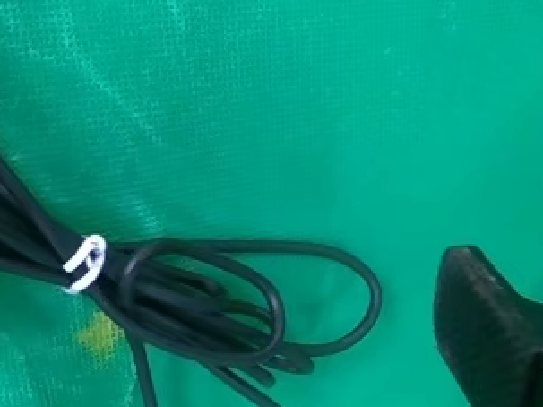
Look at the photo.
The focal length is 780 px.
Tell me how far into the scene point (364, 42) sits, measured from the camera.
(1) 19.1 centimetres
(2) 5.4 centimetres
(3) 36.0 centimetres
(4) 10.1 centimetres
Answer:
1
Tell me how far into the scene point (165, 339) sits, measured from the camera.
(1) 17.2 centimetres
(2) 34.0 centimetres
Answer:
1
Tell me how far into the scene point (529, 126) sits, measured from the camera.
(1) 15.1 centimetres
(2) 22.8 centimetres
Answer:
2
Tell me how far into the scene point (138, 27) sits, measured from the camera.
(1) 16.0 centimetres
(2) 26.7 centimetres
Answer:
1
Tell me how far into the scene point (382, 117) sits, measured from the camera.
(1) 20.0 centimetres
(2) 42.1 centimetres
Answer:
1
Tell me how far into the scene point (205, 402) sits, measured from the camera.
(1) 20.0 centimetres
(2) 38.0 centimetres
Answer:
1
